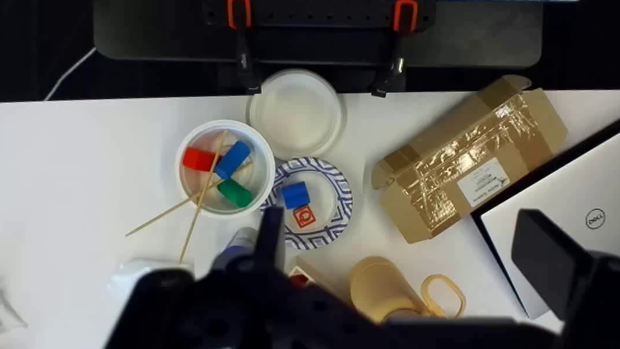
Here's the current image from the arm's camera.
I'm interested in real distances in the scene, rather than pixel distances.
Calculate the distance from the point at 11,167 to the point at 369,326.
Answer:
~0.788 m
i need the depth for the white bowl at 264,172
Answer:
Depth: 0.714 m.
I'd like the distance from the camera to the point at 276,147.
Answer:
Looks like 0.727 m.
